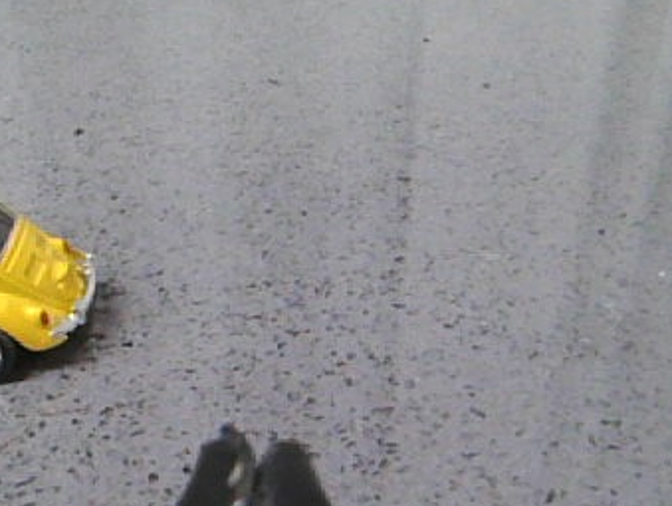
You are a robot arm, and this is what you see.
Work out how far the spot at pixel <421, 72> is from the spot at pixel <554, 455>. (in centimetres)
About 24.3 cm.
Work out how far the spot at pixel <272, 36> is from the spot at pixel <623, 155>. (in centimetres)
About 18.5 cm.
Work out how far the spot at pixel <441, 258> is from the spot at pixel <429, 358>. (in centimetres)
About 5.0 cm.
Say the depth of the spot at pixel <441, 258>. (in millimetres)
About 293 mm.
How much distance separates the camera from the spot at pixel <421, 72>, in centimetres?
About 43.0 cm.
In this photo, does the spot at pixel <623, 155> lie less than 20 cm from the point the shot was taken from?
No.
